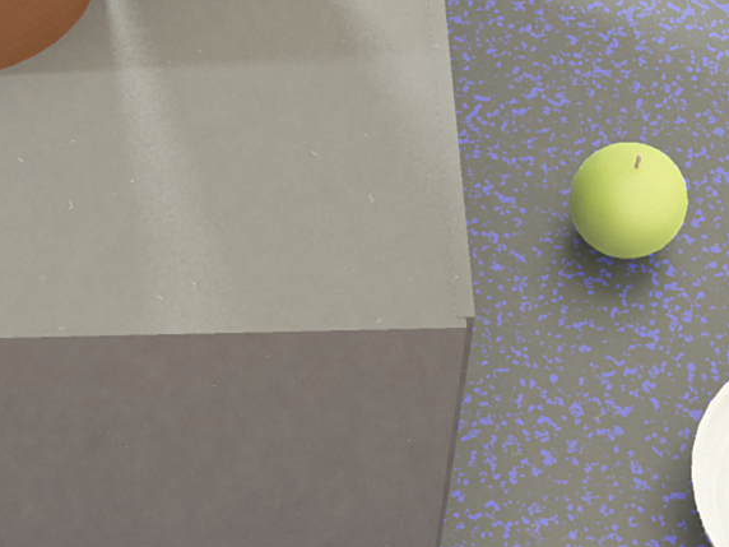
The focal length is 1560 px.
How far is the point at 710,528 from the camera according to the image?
27.56 inches

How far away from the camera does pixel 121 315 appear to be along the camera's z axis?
0.482 meters

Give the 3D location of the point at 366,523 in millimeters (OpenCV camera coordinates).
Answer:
(1, 95, 596)

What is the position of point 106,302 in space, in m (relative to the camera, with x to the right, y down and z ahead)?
(-0.080, 0.009, 0.484)

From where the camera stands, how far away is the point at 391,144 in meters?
0.522

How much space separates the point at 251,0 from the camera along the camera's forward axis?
1.831 feet

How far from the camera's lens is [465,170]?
2.819ft

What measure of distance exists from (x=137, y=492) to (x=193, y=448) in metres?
0.040

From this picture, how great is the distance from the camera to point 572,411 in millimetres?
776

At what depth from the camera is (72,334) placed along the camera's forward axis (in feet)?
1.566

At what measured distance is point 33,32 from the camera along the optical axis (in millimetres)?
533

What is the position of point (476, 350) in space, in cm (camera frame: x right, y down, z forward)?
(5.7, 3.9, 79.4)

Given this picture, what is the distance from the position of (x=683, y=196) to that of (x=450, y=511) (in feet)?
0.666

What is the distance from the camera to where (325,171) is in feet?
1.691
